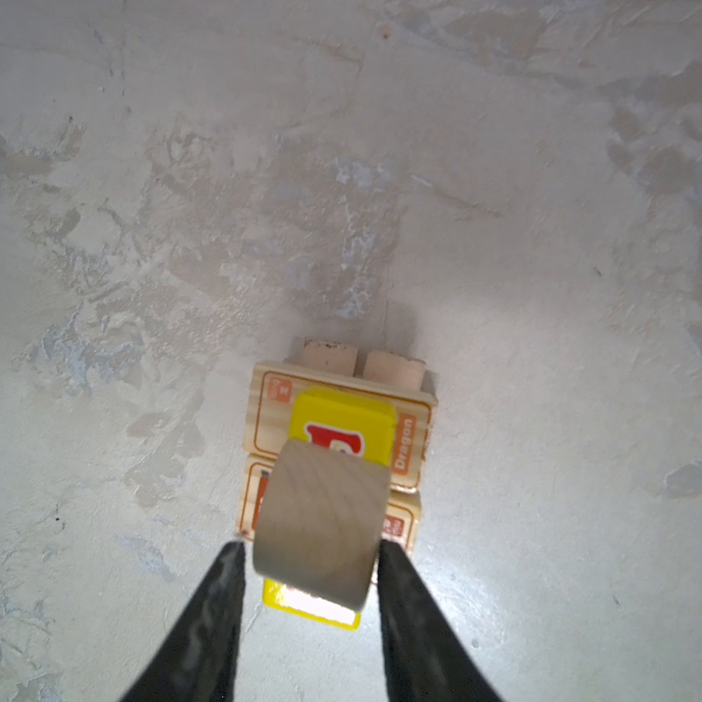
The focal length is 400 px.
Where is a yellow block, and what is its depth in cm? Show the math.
Location: (343, 419)
Edge pixels: (293, 407), (392, 436)
Size in the image = sqrt((392 - 293)**2 + (436 - 407)**2) = 103 px
Real size ~ 2.8 cm
Depth = focal length * real size / size in the image = 400 * 2.8 / 103 = 10.9 cm
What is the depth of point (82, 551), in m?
0.242
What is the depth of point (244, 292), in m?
0.211
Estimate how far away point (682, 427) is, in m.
0.171
